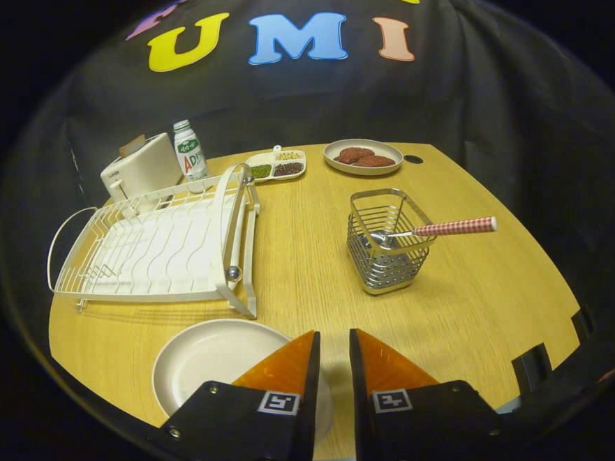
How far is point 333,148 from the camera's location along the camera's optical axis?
21.76 inches

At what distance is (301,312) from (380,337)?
9.3cm

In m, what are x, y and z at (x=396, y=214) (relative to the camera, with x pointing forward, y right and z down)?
(0.266, 0.108, -0.024)

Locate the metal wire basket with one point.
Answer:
[387,263]

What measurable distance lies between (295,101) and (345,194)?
0.544 m

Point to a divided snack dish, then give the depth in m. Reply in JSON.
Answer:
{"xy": [276, 164], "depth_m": 0.516}

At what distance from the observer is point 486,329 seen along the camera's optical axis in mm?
181

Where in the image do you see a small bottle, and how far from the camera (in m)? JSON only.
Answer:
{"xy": [190, 152], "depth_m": 0.405}

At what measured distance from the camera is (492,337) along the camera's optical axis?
171 mm

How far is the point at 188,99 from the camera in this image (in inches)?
23.83

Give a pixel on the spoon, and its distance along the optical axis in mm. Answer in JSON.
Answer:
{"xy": [453, 226], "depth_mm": 158}

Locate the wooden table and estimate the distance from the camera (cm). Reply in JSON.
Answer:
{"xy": [491, 298], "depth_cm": 21.2}

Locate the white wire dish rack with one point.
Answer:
(156,253)

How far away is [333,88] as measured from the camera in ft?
2.212

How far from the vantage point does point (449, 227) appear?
161mm

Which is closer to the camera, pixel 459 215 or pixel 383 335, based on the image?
pixel 383 335

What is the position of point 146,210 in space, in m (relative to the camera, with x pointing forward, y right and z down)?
(0.411, -0.356, -0.055)

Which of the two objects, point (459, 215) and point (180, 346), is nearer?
point (180, 346)

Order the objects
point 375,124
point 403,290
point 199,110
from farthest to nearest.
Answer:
point 375,124 > point 199,110 > point 403,290

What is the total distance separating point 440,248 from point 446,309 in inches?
4.41

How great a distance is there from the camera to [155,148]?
40.5 centimetres

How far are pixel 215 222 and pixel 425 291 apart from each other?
0.818 feet

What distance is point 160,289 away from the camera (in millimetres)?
278
